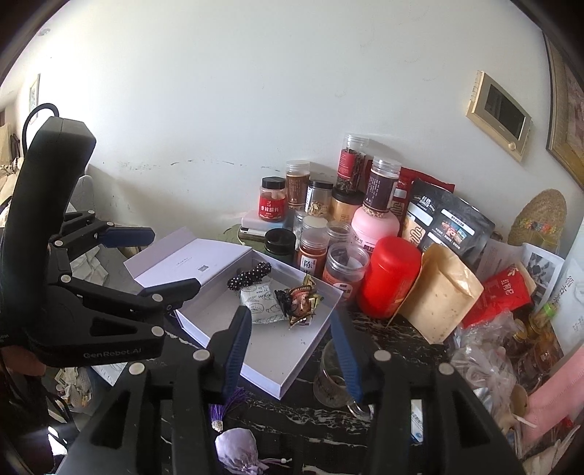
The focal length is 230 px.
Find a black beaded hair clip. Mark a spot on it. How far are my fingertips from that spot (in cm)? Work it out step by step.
Where the fingertips would meet: pixel (290, 314), depth ≈ 12.9 cm
Black beaded hair clip: pixel (250, 274), depth ≈ 42.5 cm
Forward = object depth - fingertip depth = 42.5 - 12.9 = 29.6 cm
Right of the fingertips ≈ -7.4 cm
Down from the fingertips ≈ 0.6 cm
Straight-line distance = √(forward² + right² + down²) = √(29.6² + (-7.4)² + 0.6²) = 30.5 cm
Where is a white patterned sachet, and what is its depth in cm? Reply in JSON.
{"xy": [259, 301], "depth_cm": 39.0}
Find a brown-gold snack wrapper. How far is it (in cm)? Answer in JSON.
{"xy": [301, 298], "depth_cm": 38.7}
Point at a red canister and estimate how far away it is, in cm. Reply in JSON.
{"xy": [391, 276], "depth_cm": 37.1}
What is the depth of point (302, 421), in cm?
26.3
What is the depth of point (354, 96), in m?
0.41
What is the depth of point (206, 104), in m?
0.49
